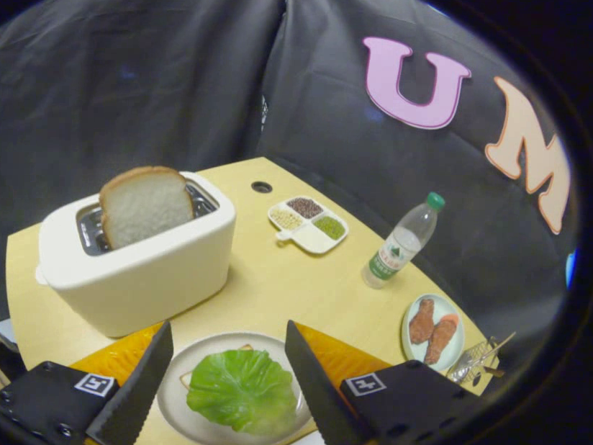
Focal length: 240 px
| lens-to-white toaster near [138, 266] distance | 6.4 in. |
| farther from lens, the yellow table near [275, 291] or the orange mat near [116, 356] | The yellow table. |
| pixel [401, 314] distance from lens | 15.9 in. |
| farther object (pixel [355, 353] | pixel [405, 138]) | Pixel [405, 138]. |
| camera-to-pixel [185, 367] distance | 8.2 in. |
